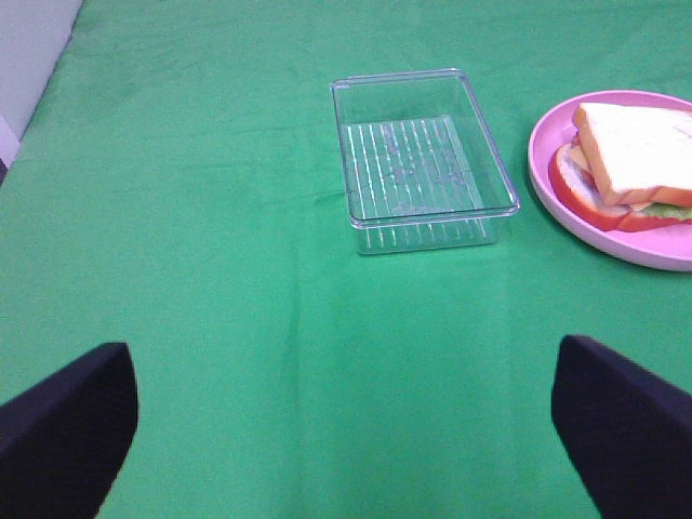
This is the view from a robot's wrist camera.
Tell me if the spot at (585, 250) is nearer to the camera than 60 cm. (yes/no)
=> yes
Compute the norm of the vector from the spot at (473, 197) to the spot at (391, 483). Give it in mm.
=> 257 mm
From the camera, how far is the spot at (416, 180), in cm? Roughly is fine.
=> 50 cm
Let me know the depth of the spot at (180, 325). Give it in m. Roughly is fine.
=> 0.41 m
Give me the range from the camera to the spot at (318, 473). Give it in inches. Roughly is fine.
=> 13 in
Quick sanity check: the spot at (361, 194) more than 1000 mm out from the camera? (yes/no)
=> no
